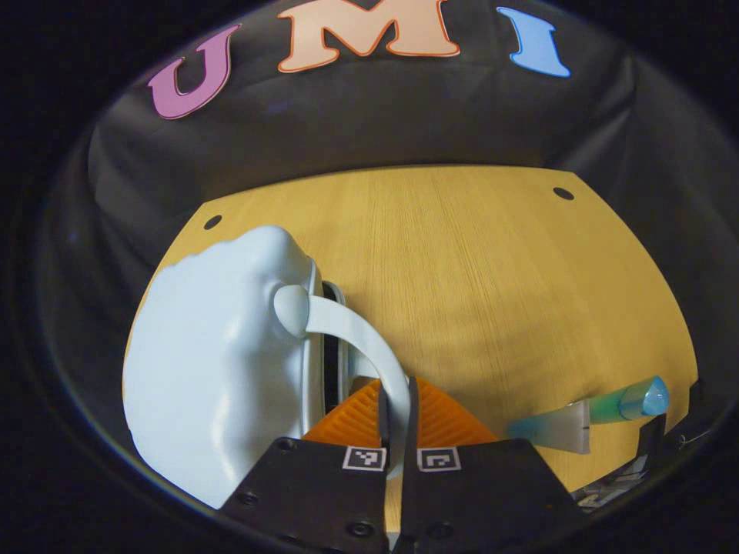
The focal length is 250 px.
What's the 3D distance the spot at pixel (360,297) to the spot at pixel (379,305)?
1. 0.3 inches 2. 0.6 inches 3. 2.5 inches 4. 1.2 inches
4
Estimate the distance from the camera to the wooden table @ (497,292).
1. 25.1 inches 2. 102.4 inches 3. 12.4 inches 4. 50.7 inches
3
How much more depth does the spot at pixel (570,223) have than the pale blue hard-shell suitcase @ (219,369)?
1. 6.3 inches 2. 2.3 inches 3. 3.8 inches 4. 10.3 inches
4
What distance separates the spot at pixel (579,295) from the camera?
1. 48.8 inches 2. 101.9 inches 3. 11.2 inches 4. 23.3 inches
3
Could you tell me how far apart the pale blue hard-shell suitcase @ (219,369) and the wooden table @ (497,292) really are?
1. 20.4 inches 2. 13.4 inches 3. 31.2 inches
2
